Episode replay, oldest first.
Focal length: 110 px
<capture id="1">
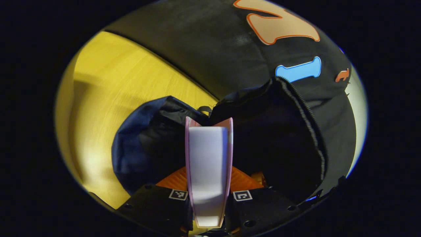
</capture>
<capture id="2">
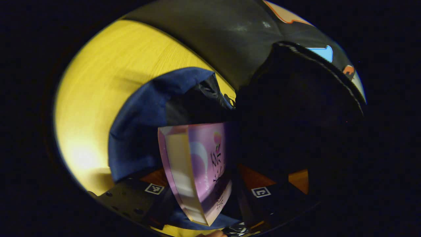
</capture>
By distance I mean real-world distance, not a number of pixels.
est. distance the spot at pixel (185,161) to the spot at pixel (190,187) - 2 cm.
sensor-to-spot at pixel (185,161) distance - 5 cm.
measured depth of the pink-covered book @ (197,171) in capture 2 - 5 cm.
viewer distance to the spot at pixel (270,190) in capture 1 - 6 cm.
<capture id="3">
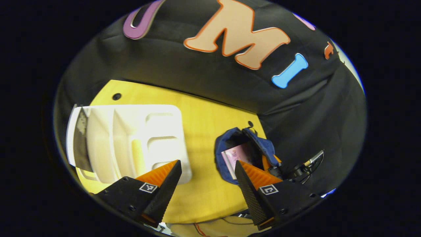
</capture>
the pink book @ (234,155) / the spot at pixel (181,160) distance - 26 cm.
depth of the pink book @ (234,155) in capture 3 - 42 cm.
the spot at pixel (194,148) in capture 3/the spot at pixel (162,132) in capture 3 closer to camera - The spot at pixel (162,132) in capture 3.
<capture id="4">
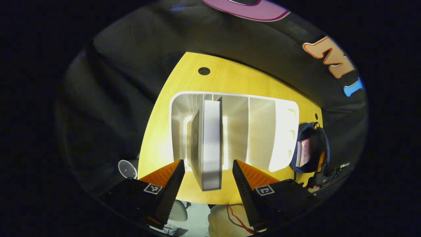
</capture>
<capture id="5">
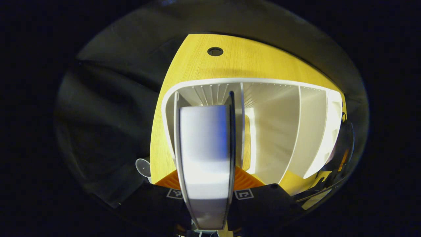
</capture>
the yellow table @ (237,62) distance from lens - 28 cm.
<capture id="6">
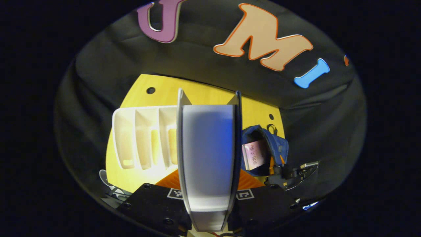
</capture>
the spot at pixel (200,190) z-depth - 7 cm.
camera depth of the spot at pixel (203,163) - 7 cm.
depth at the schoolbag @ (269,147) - 38 cm.
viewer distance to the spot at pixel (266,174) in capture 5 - 19 cm.
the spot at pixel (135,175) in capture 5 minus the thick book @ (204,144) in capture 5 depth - 61 cm.
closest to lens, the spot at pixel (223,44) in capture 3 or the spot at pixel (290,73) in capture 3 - The spot at pixel (223,44) in capture 3.
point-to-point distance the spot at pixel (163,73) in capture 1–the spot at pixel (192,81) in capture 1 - 16 cm.
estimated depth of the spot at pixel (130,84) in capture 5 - 37 cm.
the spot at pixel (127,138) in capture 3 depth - 30 cm.
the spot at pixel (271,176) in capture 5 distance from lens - 17 cm.
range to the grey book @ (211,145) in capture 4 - 14 cm.
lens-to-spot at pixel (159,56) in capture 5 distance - 33 cm.
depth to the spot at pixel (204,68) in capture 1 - 34 cm.
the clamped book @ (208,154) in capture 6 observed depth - 7 cm.
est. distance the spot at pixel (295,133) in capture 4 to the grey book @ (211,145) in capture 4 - 28 cm.
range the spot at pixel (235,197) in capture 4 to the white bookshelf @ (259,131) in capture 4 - 34 cm.
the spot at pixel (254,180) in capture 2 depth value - 7 cm.
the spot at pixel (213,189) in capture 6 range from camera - 7 cm.
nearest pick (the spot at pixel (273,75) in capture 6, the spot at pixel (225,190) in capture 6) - The spot at pixel (225,190) in capture 6.
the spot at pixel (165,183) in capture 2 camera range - 6 cm.
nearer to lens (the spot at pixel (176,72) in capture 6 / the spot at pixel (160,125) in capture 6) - The spot at pixel (160,125) in capture 6.
